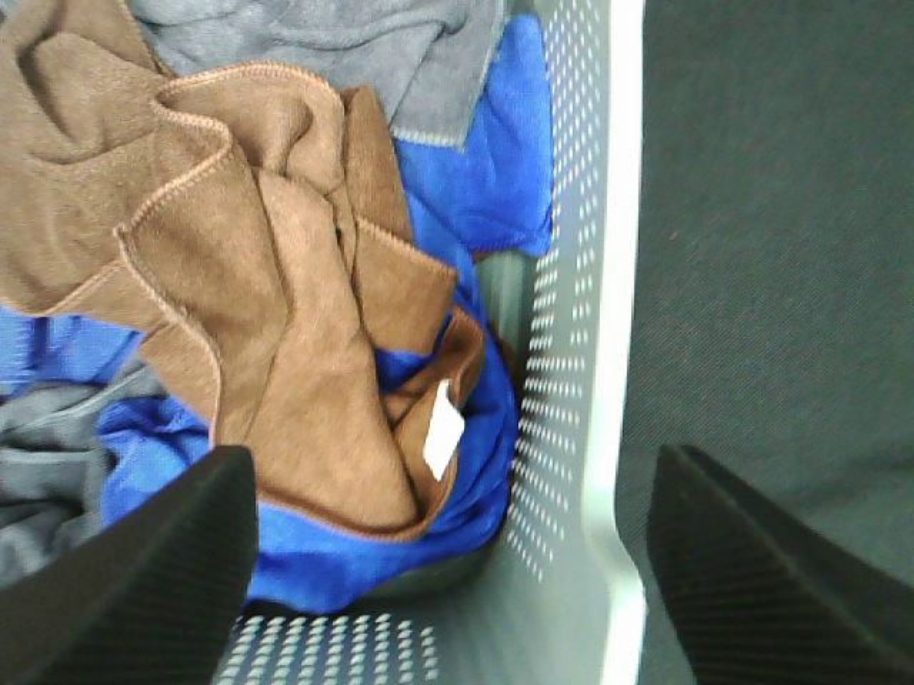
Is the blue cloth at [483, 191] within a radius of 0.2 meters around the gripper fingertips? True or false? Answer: False.
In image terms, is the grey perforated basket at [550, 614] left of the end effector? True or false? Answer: False.
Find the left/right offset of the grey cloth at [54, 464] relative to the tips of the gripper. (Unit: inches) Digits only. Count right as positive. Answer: -6.8
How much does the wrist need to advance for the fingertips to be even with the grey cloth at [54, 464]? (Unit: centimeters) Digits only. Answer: 16.9
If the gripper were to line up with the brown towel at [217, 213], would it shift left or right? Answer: left
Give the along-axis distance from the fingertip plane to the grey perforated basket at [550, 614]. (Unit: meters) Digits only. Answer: 0.099
